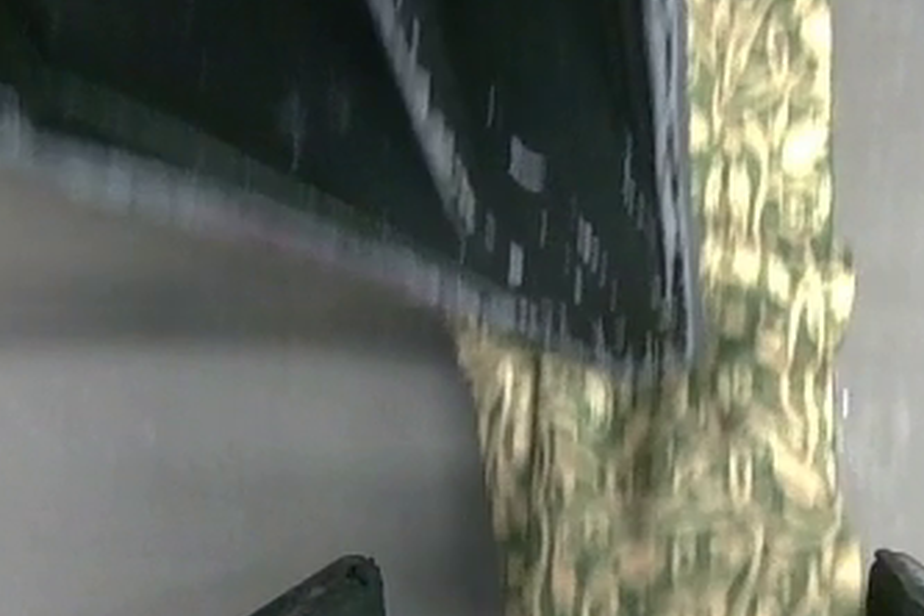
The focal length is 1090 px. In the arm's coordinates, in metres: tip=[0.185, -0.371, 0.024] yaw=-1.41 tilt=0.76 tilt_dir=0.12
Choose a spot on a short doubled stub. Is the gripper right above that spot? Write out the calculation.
Short doubled stub: at (683, 581)
Going straight down, the gripper lands at: (620, 582)
Error right in the picture ~ 0.008 m
Error up in the picture ~ 0.004 m
Picture right, in the arm's axes = (cos(yaw), sin(yaw)) = (cos(-1.41), sin(-1.41)) = (0.160, -0.987)
Picture up, in the arm's axes = (-sin(yaw), cos(yaw)) = (0.987, 0.160)
Move = error right * picture right + error up * picture up = 0.008 * (0.160, -0.987) + 0.004 * (0.987, 0.160) = (0.005, -0.007) m
New position = tip + move = (0.185, -0.371) + (0.005, -0.007) = (0.190, -0.378) m
Length of the move = sqrt(0.005**2 + (-0.007)**2) = 0.009 m
Lined up (within 0.02 m)? 0.009 < 0.02, so yes
